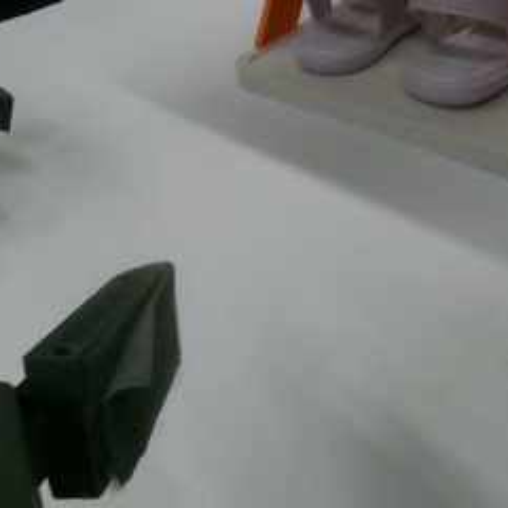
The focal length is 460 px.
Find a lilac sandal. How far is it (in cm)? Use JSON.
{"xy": [358, 26], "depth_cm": 30.0}
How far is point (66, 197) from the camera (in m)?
0.245
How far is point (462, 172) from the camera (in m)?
0.223
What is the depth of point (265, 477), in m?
0.136
